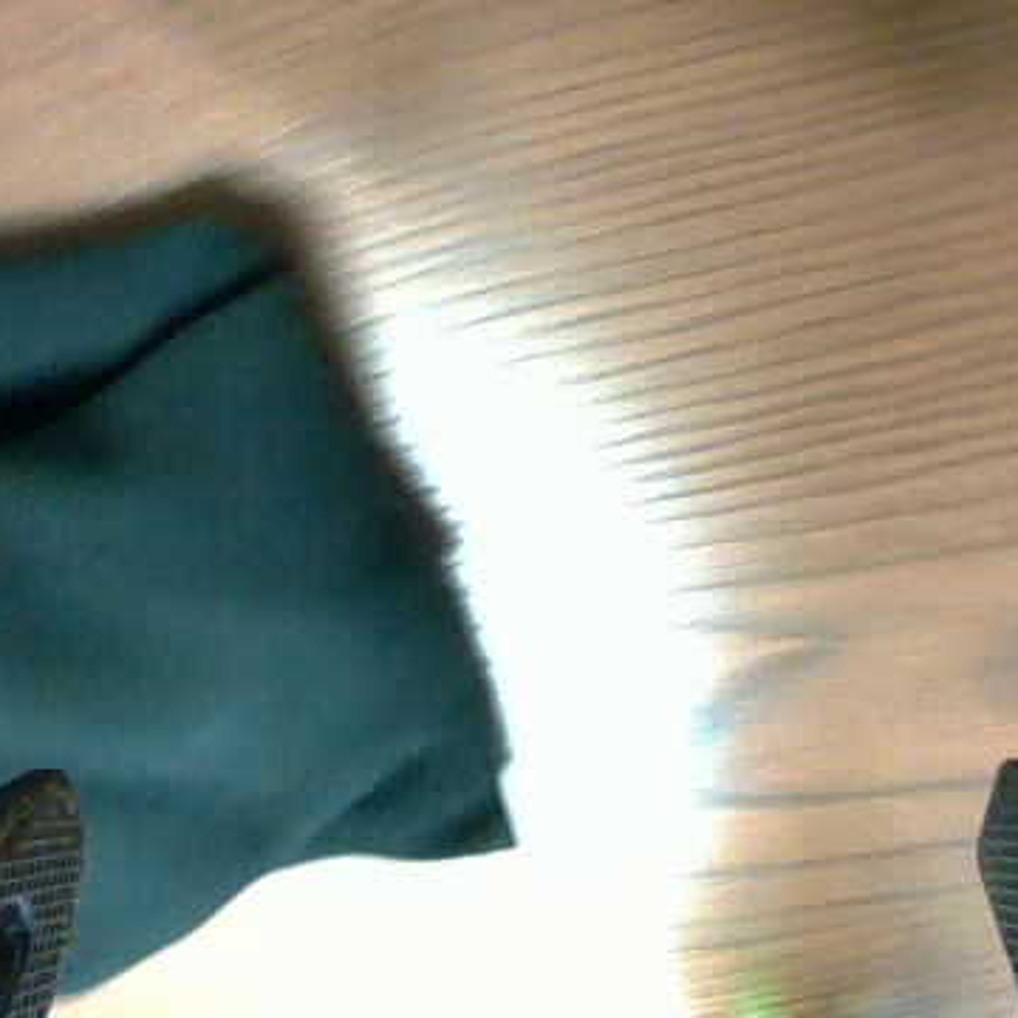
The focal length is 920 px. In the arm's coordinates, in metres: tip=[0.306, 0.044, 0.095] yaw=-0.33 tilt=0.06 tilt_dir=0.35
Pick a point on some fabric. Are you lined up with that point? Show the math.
Fabric: pixel (32, 538)
Where the gripper would land: (501, 477)
Offset right in the image ≈ -0.100 m
Offset up in the image ≈ -0.013 m
Image right, in the arm's axes = (cos(yaw), sin(yaw)) = (cos(-0.33), sin(-0.33)) = (0.946, -0.324)
Image up, in the arm's axes = (-sin(yaw), cos(yaw)) = (0.324, 0.946)
Move = offset right × image right + offset up × image up = -0.100 × (0.946, -0.324) + (-0.013) × (0.324, 0.946) = (-0.099, 0.020) m
Target = tip + move = (0.306, 0.044) + (-0.099, 0.020) = (0.207, 0.064) m
Distance to move = √((-0.099)² + 0.020²) = 0.101 m
Lined up (within 0.02 m)? 0.101 ≥ 0.02, so no
